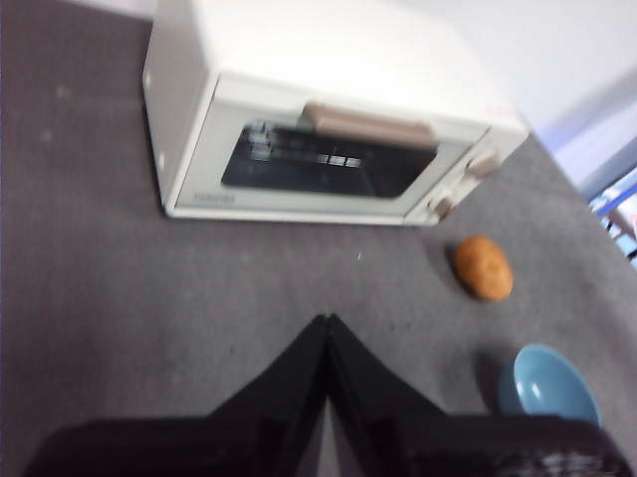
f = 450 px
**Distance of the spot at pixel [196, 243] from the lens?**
It's roughly 46.4 centimeters from the lens.

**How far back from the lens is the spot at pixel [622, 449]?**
Close to 57.0 centimeters.

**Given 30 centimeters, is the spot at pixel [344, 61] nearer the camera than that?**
No.

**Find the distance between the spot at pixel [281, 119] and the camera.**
Approximately 36.8 centimeters.

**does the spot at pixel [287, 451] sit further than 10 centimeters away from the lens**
No.

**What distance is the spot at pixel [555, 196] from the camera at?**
Around 90.5 centimeters.

